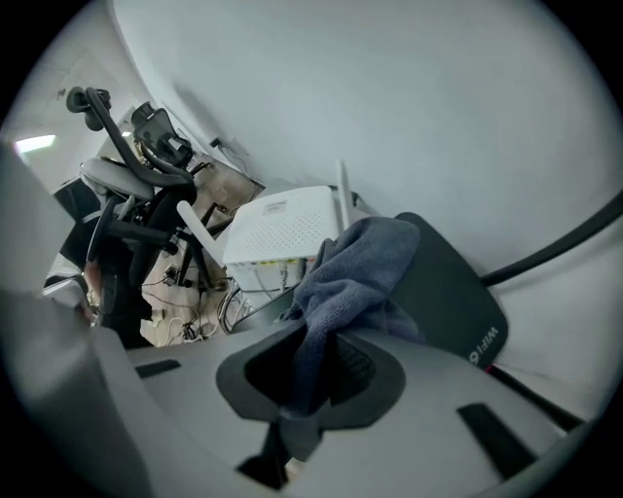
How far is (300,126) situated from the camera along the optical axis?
0.210 metres

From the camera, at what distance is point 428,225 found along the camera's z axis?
133 millimetres

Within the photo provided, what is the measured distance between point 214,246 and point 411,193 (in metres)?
0.303

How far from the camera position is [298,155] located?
0.294m

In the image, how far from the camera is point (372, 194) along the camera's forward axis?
0.780 feet

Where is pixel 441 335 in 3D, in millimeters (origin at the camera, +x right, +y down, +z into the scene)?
(111, 76, 93)

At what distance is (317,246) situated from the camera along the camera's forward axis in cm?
17.5

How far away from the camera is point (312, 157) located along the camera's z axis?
266 millimetres

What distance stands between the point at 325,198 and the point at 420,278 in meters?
0.153

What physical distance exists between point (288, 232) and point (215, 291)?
78.2 centimetres

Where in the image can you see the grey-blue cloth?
[360,267]

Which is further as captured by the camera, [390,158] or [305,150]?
[305,150]

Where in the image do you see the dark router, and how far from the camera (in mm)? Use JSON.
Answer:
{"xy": [447, 291], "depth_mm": 105}

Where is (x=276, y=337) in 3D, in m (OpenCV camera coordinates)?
(-0.022, 0.051, 0.076)

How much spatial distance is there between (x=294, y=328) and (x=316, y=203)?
162 mm

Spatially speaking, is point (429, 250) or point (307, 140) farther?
point (307, 140)

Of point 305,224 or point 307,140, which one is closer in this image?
point 305,224

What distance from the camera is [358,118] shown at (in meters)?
0.134

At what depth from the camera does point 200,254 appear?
0.711 meters
